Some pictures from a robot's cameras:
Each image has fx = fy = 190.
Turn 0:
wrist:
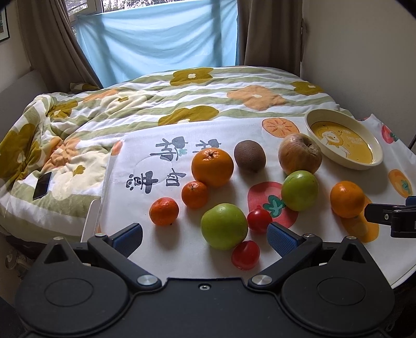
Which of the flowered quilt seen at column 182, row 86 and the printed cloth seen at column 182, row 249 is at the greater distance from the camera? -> the flowered quilt
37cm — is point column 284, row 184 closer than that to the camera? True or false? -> true
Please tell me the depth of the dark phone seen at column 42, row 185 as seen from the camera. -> approximately 55.6cm
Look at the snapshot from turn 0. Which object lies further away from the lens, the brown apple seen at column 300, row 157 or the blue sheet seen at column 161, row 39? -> the blue sheet
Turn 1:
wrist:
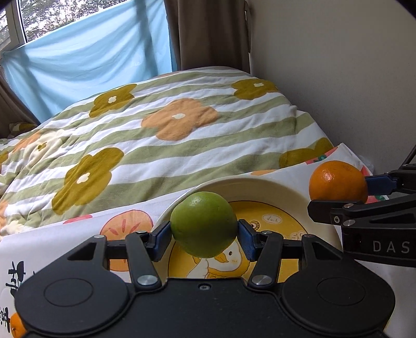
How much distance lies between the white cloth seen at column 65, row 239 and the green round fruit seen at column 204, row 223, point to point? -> approximately 22.9cm
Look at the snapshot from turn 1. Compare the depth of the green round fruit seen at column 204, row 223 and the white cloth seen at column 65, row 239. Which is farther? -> the white cloth
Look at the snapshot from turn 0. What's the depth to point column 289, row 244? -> approximately 10.4cm
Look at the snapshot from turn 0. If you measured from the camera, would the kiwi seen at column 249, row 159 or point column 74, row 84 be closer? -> the kiwi seen at column 249, row 159
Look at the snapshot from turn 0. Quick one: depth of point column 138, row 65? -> approximately 130.9cm
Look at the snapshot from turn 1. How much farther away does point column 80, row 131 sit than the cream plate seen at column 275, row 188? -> approximately 54.1cm
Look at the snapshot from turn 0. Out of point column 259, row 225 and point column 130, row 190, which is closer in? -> point column 259, row 225
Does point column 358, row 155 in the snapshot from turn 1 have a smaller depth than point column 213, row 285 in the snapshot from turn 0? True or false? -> false
